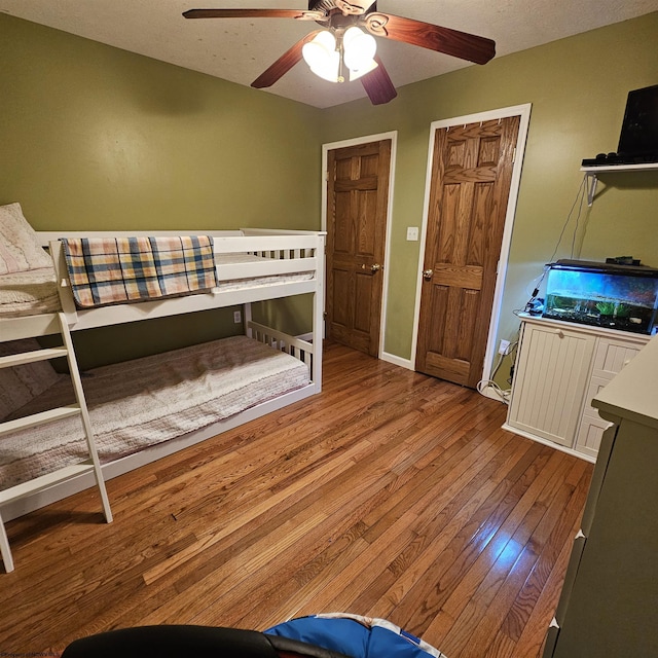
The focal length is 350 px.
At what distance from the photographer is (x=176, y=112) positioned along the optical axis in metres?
2.67

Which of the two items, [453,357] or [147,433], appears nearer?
[147,433]

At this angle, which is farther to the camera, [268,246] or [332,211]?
[332,211]

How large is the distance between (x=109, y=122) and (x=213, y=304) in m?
1.52

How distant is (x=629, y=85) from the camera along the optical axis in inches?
76.9

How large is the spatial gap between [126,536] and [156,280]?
3.96 feet

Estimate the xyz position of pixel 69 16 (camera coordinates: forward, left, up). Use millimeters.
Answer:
(2004, 1475, 1773)

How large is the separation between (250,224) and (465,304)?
6.74 feet

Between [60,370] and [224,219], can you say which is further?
[224,219]

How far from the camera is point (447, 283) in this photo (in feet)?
9.66

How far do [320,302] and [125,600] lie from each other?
198 centimetres

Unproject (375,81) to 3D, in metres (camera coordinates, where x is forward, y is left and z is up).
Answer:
(1.80, -0.24, 1.26)

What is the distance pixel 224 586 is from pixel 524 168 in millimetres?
2894

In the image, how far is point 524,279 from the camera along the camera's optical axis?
250cm

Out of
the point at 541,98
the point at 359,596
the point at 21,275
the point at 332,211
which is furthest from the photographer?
the point at 332,211

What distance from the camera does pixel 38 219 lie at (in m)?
2.27

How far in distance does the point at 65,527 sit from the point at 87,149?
2278mm

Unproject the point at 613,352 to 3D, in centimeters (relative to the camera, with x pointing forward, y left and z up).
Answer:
(194, -156, -13)

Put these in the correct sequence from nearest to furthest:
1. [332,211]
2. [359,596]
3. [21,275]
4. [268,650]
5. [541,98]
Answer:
[268,650]
[359,596]
[21,275]
[541,98]
[332,211]

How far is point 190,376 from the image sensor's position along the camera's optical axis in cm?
251

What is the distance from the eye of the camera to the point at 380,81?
179 centimetres

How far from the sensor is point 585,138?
83.9 inches

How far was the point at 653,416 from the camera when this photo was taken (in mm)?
710
